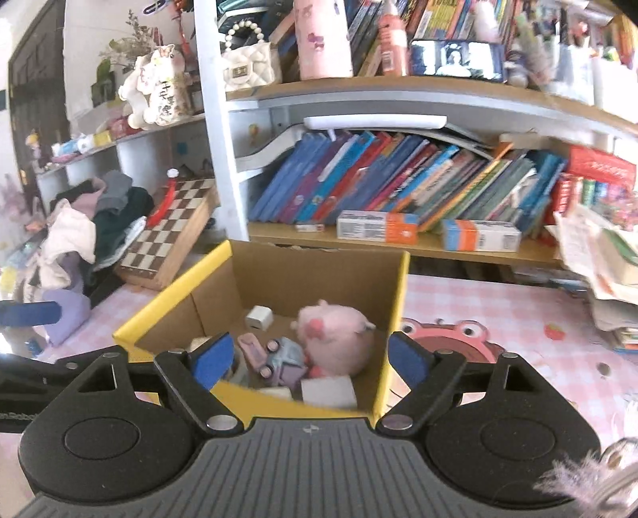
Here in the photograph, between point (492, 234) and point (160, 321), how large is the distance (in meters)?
0.513

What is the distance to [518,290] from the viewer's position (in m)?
0.413

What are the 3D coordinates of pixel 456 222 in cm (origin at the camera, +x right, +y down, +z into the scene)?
(26.6, -7.9, 48.9)

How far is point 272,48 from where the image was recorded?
0.414 meters

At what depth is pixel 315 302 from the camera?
1.309 ft

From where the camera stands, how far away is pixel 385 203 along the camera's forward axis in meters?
0.542

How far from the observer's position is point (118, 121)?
0.639 meters

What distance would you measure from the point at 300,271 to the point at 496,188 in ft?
1.276

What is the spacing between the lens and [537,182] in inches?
16.36

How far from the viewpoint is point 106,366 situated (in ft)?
0.221

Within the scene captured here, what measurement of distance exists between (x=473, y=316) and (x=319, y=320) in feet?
0.800

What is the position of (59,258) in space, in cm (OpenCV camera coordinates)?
(-51.2, -1.4, 44.8)

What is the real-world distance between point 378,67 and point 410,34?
8.8cm

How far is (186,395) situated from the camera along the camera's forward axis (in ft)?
0.207

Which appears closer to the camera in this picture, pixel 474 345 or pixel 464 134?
pixel 474 345

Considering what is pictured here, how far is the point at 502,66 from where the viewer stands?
0.302m

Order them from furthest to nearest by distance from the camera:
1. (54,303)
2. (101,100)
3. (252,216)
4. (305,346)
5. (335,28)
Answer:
(101,100) → (252,216) → (54,303) → (335,28) → (305,346)

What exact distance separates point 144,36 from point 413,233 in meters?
0.900

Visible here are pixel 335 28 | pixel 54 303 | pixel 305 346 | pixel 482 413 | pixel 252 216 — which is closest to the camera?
pixel 482 413

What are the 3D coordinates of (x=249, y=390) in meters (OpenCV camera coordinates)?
(-0.040, 0.083, 0.183)

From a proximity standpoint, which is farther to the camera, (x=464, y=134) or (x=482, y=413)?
(x=464, y=134)

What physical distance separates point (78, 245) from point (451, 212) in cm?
71.9

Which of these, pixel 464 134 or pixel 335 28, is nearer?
pixel 335 28
